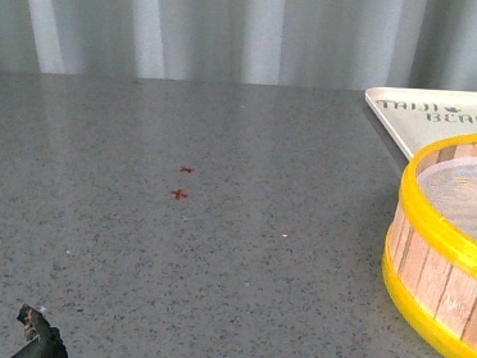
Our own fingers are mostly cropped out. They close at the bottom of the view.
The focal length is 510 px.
the steamer basket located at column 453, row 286 sideways distance from gripper - Right by 0.102 metres.
gripper approach offset of the steamer basket - 0.128 metres.
